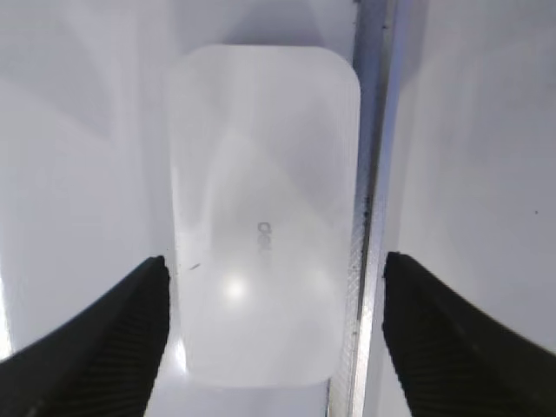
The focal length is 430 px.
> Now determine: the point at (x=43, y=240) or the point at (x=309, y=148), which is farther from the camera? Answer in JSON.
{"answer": "point at (x=43, y=240)"}
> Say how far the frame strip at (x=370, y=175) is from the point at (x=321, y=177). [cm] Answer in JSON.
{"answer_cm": 4}
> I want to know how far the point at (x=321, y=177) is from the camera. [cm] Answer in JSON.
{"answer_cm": 16}
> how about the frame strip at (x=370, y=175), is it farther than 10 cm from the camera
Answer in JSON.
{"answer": true}
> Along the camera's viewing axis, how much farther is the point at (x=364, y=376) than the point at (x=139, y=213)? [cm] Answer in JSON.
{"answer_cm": 3}
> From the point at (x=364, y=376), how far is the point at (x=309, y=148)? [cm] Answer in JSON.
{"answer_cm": 13}
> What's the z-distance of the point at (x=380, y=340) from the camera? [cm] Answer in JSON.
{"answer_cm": 22}
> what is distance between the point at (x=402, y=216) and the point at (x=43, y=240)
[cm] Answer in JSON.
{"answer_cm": 16}
